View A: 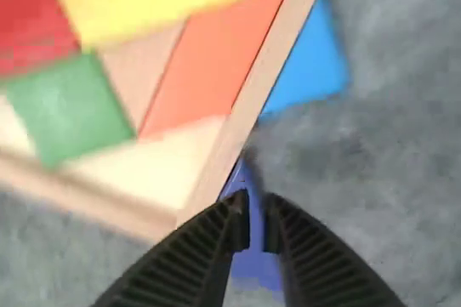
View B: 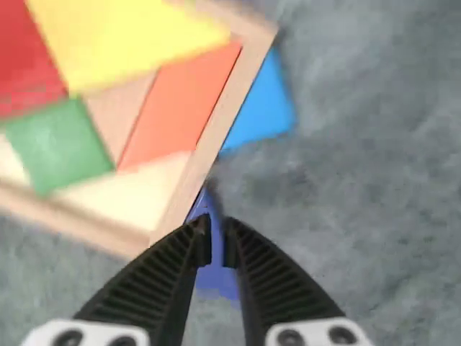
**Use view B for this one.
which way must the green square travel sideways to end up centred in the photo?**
right

